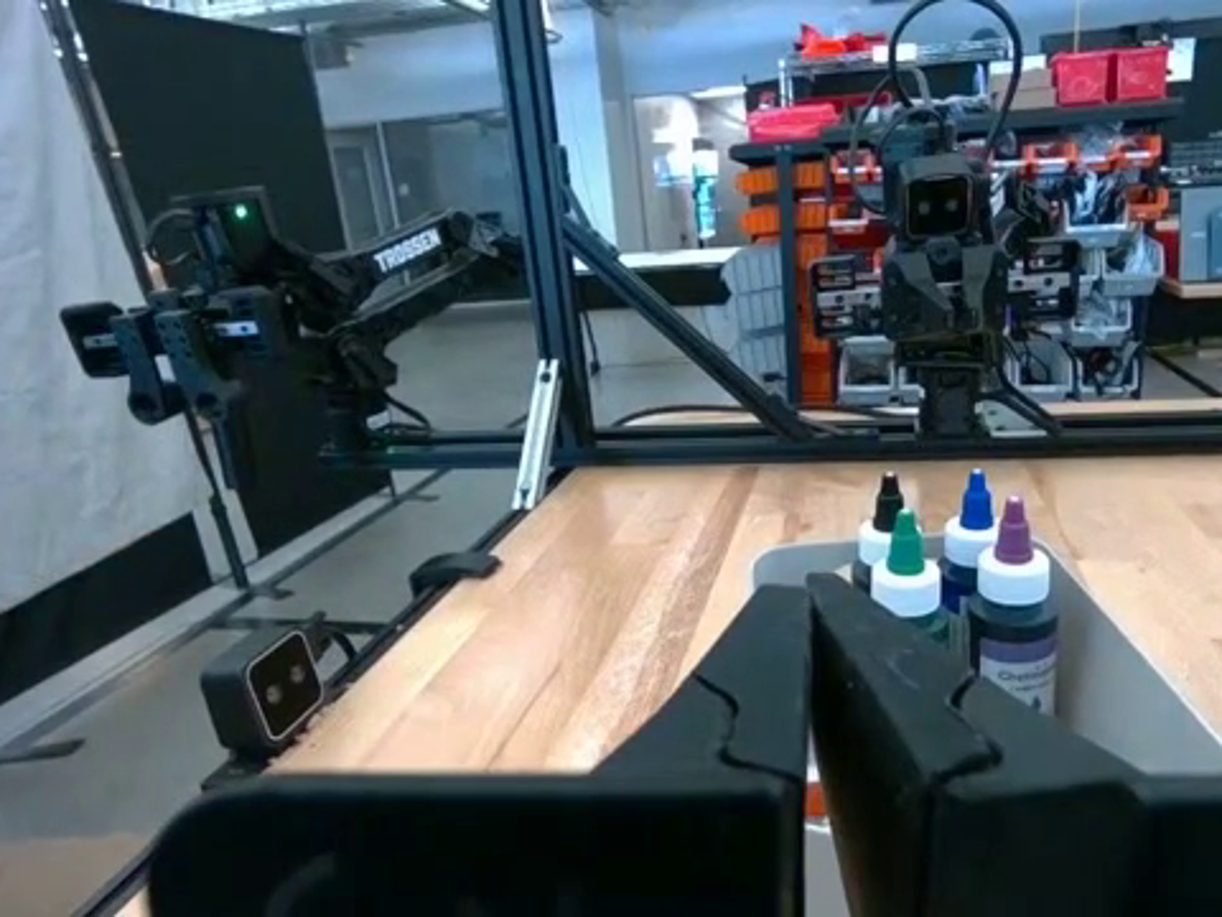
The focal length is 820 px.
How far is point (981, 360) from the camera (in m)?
0.721
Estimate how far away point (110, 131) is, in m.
2.082
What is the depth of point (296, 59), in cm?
275.9
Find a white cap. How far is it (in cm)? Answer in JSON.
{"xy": [905, 589], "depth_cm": 32.2}
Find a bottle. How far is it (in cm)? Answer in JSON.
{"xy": [1011, 622], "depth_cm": 32.5}
